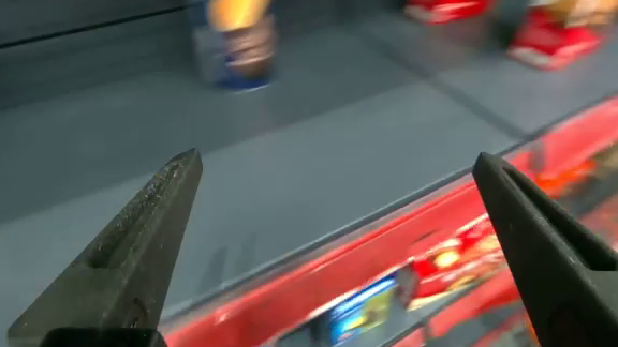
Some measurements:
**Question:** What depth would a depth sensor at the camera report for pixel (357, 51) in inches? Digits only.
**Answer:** 16

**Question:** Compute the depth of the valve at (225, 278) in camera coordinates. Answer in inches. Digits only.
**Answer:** Not in frame.

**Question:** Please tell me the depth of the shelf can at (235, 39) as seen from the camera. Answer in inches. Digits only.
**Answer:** 12

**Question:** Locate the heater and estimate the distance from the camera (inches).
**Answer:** No heater visible.

